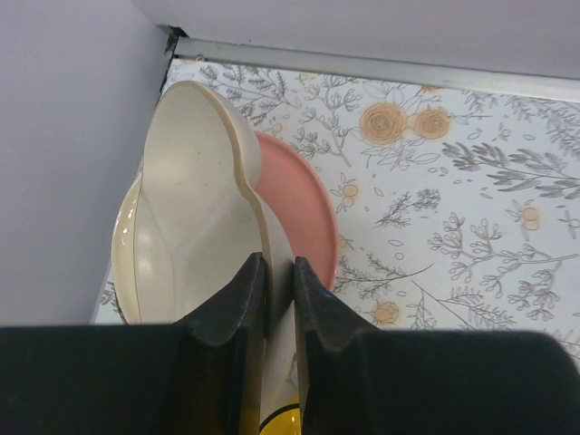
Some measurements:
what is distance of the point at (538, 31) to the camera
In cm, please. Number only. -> 25.1
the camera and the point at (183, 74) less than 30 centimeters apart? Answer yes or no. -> No
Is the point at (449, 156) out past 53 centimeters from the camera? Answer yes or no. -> No
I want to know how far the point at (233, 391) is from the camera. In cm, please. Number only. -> 5.8
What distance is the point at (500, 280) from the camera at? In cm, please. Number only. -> 26.9
